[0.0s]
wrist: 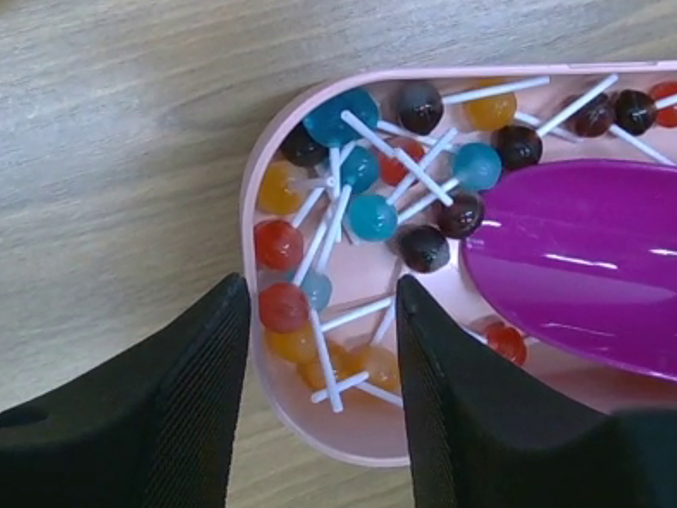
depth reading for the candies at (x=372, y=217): 19.2cm
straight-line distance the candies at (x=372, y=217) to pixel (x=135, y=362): 10.6cm
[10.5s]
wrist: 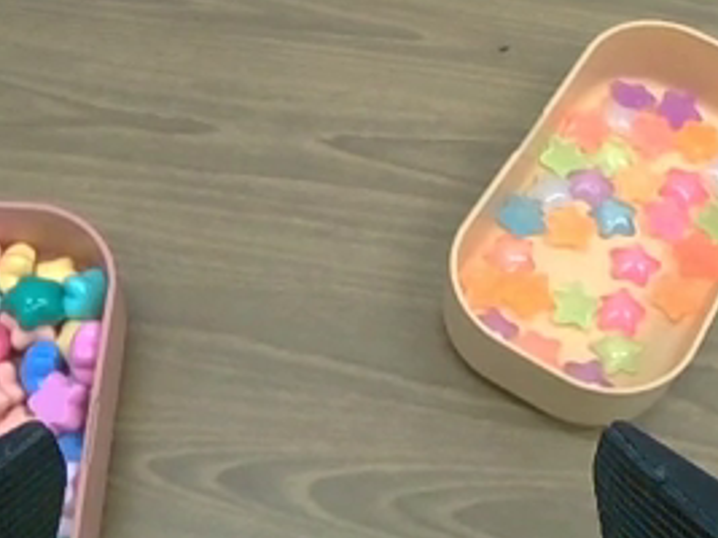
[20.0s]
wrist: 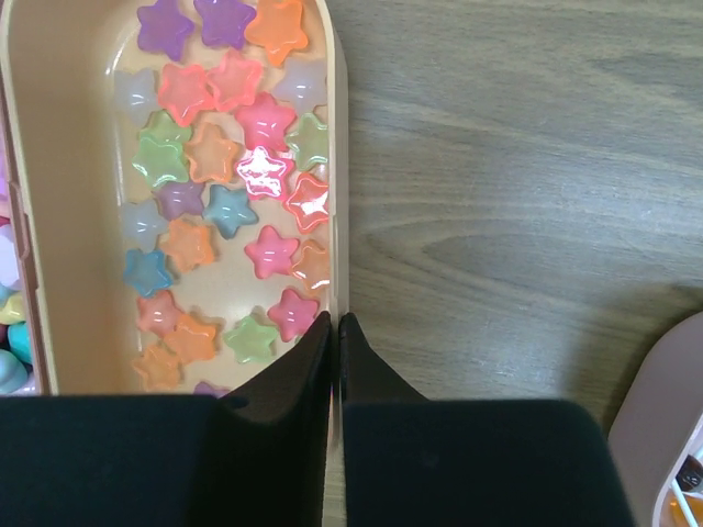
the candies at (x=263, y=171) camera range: 16.7cm
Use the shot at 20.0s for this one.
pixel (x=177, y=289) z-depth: 18.1cm
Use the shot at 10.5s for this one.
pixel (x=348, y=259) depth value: 46.1cm
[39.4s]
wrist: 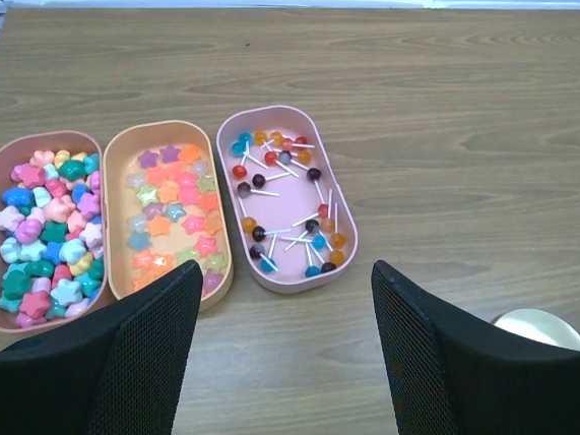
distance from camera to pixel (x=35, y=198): 38.3cm
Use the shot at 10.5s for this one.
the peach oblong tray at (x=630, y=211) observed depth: 47.1cm
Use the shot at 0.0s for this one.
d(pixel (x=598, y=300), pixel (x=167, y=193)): 12.8cm
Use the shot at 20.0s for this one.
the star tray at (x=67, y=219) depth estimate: 15.9cm
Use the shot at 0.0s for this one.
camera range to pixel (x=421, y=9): 19.5cm
